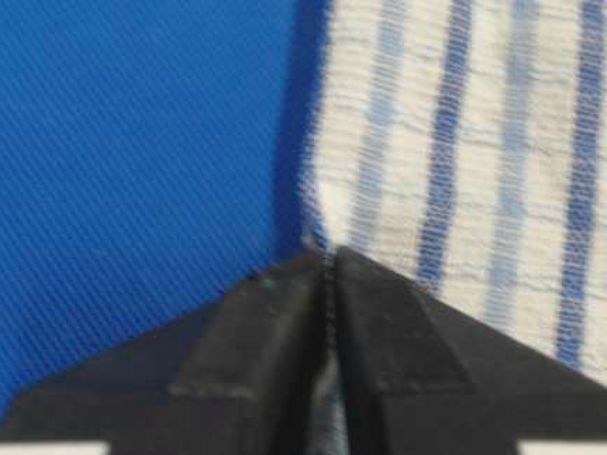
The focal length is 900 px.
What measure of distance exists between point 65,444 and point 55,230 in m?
0.09

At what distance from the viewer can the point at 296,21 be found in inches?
6.66

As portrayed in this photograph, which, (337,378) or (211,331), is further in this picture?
(337,378)

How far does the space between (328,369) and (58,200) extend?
5.7cm

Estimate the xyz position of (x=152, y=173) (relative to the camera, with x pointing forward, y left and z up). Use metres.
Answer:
(0.163, 0.027, 0.010)

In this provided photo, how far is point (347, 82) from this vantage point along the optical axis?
6.55 inches

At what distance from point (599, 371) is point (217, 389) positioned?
96 millimetres

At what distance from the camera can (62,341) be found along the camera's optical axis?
6.14 inches

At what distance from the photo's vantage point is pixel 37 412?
0.08 metres

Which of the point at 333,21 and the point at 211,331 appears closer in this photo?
the point at 211,331

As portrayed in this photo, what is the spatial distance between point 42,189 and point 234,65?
42 mm

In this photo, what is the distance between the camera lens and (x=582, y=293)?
0.536ft

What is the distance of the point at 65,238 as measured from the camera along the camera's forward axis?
160 millimetres

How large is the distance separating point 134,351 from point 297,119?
0.238 ft

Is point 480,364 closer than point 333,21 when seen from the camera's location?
Yes

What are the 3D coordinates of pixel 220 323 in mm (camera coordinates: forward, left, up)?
(112, 10, -12)

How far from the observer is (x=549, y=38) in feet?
0.57

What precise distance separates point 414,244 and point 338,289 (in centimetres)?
2.7

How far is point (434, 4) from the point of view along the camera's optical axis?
172 millimetres

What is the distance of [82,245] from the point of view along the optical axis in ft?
0.52

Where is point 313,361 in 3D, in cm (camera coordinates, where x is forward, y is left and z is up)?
(14.7, -0.2, -2.2)
